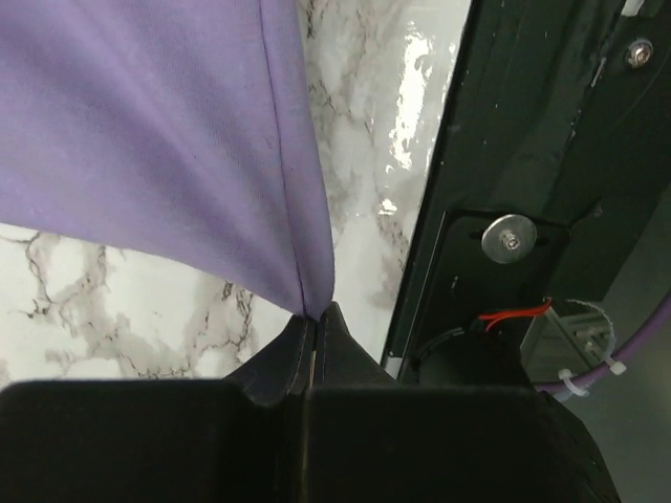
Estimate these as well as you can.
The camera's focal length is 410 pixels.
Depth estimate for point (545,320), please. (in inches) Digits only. 10.2
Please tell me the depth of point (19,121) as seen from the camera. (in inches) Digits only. 7.1
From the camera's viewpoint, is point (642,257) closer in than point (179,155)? no
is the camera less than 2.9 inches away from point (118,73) no
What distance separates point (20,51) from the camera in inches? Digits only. 6.7
